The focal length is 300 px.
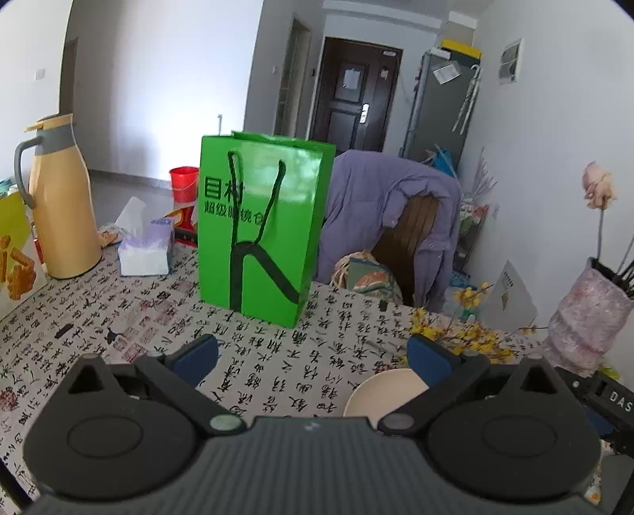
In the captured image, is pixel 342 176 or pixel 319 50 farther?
pixel 319 50

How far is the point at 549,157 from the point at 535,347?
1.088 meters

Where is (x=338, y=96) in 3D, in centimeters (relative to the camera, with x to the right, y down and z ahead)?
(40.4, -265.7, 415.8)

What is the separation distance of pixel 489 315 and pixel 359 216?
36.86 inches

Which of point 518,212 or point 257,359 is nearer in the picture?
point 257,359

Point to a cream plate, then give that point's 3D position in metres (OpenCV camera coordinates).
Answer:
(382, 392), at (0.098, 0.182, 0.383)

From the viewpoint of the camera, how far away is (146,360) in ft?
0.268

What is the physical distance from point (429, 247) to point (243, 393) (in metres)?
0.844

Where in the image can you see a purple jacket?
(388, 214)

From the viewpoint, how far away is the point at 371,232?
3.449 ft

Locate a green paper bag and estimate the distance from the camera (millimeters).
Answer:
(262, 230), 383 millimeters

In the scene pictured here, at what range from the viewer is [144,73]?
7.600 ft

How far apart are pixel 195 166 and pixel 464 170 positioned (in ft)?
8.611

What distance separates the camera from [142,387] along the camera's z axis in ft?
0.259

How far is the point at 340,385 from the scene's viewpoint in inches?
15.48

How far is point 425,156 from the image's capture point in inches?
101.67

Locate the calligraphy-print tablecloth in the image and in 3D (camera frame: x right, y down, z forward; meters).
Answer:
(119, 317), at (-0.325, 0.090, 0.415)

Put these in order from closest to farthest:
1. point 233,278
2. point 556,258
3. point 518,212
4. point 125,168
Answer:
point 233,278 < point 556,258 < point 518,212 < point 125,168

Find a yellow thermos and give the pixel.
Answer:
(60,198)

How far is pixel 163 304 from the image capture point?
468 millimetres

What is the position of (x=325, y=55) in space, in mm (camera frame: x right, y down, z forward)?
(190, -3299, 3849)

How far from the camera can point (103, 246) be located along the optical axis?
22.18 inches

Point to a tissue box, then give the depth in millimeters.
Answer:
(147, 250), 496 millimeters
